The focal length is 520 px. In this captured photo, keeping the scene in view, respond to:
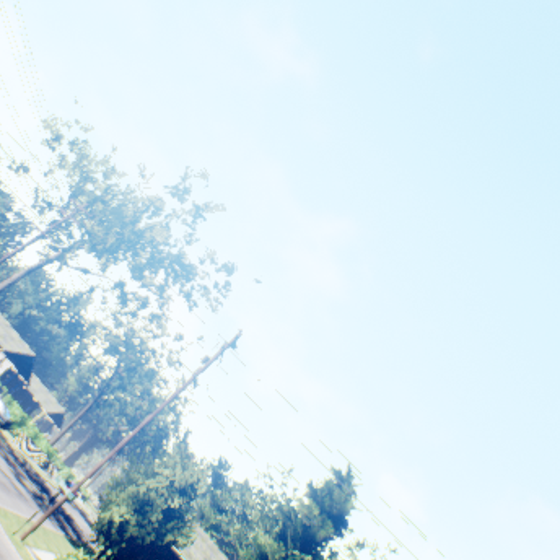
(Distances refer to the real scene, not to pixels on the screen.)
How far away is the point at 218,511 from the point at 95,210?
4877 centimetres

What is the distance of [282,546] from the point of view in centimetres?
4429

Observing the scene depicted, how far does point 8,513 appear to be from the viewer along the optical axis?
2069 cm

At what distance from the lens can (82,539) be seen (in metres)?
42.8

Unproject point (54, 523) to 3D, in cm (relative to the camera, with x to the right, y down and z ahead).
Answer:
(-1473, 1544, 3350)

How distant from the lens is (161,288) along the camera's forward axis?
39.9m

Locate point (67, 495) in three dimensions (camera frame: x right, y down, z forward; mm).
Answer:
(-8438, 8301, 20311)

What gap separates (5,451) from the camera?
122 ft

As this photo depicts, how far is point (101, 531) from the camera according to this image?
853 inches

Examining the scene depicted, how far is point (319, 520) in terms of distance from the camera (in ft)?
150

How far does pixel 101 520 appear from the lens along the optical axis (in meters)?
20.8

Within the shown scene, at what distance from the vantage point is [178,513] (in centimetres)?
2389

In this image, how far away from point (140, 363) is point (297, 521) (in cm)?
2706

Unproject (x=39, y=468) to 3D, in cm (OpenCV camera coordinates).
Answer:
(-2641, 2009, 5582)

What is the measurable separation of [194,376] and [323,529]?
1147 inches
